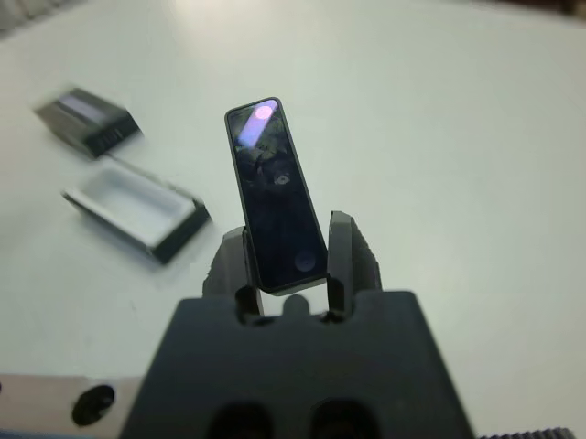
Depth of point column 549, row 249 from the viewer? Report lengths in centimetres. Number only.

17.9

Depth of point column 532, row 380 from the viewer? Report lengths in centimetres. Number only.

13.6

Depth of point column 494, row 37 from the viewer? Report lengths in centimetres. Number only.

35.2

